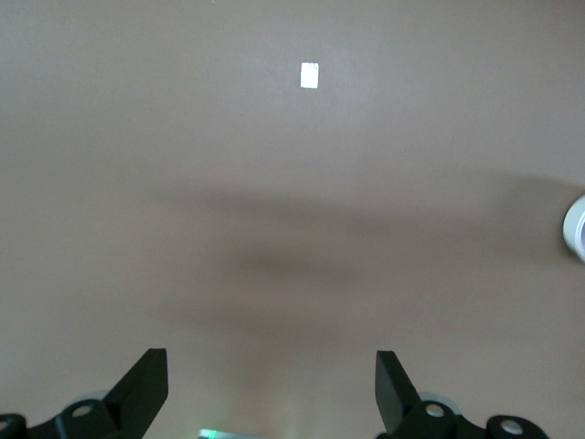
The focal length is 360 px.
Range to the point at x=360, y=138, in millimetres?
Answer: 515 mm
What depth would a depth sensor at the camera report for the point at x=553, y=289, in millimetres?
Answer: 561 mm
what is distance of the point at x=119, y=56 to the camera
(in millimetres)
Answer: 501 mm
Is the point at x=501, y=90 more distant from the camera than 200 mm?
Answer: yes
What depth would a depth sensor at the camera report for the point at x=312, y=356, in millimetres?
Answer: 613 mm
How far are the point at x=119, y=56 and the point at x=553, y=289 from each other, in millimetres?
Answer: 750 mm
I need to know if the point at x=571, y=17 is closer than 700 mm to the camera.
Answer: yes
